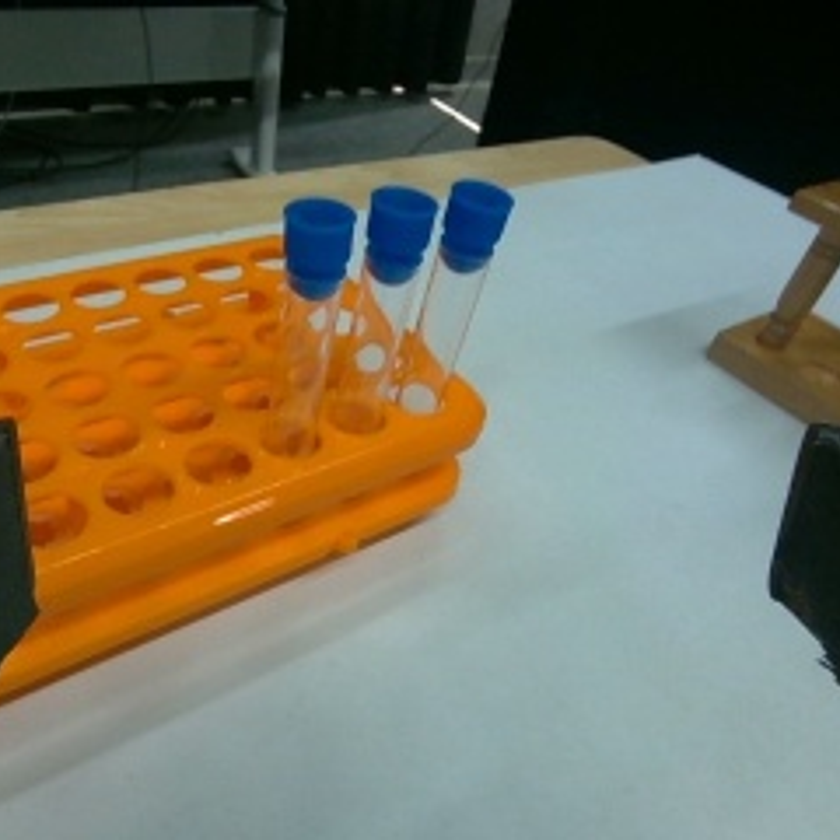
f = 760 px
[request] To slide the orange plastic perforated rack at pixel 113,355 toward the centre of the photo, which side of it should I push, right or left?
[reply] Left
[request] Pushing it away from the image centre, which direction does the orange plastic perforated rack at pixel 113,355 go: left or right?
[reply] Left
